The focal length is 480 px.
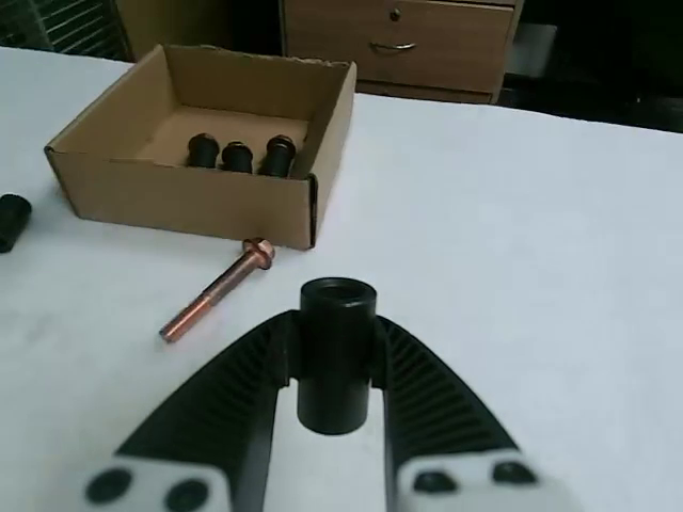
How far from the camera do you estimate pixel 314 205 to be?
26.5 centimetres

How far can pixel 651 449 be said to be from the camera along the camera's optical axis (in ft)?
0.670

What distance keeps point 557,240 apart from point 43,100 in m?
0.423

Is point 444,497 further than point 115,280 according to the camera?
No

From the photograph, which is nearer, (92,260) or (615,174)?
(92,260)

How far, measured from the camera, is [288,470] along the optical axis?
0.193 m

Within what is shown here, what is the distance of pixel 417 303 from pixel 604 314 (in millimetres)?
100

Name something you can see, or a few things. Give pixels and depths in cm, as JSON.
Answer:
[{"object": "black sleeve", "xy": [335, 320], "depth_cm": 12.3}, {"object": "loose bolt", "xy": [219, 290], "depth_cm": 25.0}]

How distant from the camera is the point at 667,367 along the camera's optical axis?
0.767 feet

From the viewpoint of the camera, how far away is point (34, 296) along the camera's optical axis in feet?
0.827

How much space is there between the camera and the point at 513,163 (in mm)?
367

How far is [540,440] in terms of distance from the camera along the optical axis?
0.206 metres

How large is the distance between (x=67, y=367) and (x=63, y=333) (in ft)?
0.071

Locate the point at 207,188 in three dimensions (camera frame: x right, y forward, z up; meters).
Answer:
(-0.078, 0.263, 0.037)

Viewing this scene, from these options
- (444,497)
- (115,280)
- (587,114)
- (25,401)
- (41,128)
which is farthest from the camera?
(587,114)

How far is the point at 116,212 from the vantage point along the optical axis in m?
0.288

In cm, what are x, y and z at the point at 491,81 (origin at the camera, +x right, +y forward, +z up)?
(33.8, 116.3, 42.1)

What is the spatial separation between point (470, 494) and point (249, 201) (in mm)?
217
